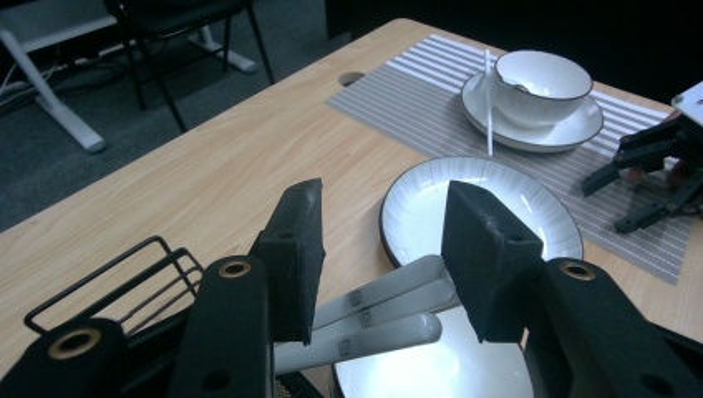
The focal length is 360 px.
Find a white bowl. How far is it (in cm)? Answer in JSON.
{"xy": [543, 85], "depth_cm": 47.7}
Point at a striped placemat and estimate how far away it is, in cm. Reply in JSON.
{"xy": [403, 100], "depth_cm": 52.7}
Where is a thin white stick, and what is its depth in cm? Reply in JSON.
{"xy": [489, 108], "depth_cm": 45.3}
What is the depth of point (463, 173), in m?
0.391
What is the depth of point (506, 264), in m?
0.073
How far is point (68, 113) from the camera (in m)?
1.438
